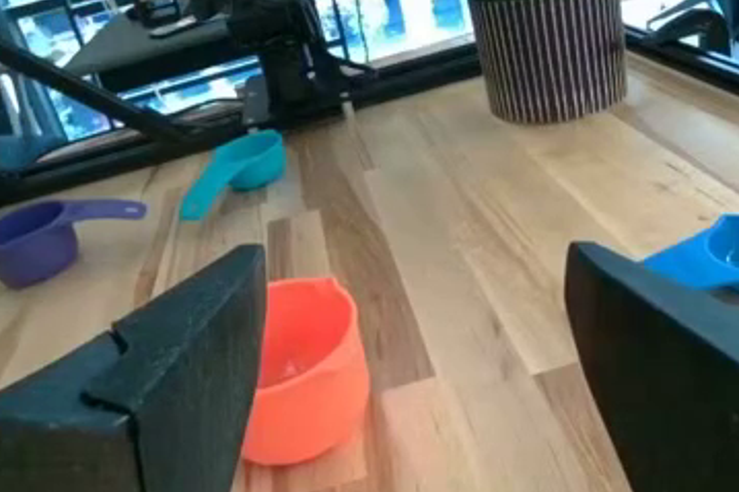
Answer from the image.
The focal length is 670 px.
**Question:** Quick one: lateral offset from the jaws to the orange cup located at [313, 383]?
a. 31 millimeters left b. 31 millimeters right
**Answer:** a.

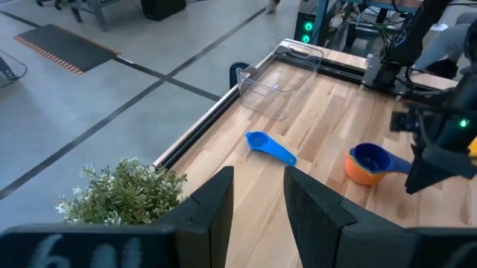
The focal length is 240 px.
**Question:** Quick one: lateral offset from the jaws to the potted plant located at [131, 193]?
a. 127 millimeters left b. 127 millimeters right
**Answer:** a.

